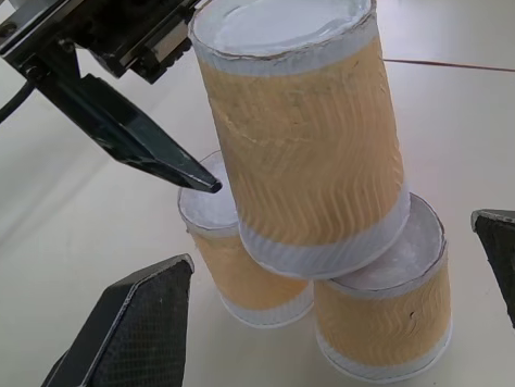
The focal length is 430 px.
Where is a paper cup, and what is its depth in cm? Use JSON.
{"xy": [288, 45], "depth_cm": 10.3}
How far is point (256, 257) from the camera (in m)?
0.15
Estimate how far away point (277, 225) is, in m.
0.14
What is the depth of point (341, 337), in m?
0.19
